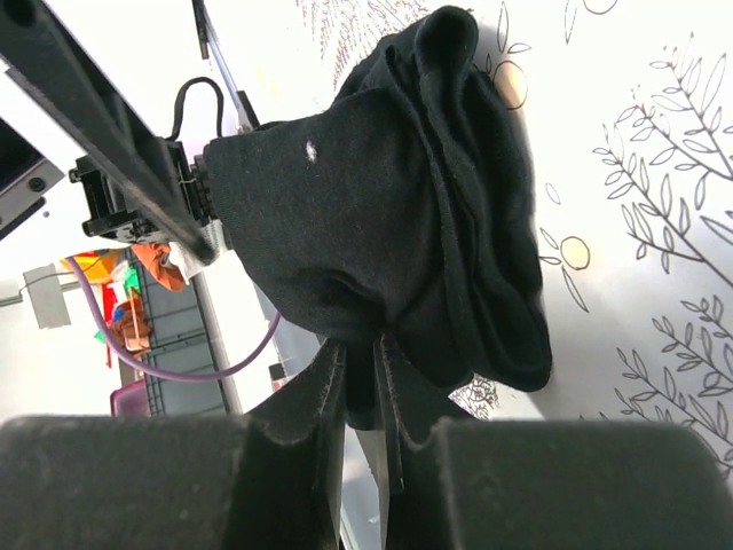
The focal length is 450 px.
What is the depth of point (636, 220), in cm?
8.6
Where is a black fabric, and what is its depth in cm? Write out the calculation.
Pixel: (395, 229)
Opposite edges: (256, 283), (530, 184)
Span in pixels = √((530 − 256)² + (283 − 184)²) = 291 px
Actual span ≈ 8.1 cm
Depth = focal length × actual span ÷ span in pixels = 450 × 8.1 ÷ 291 = 12.5 cm
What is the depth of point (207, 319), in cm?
253.7
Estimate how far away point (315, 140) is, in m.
0.12
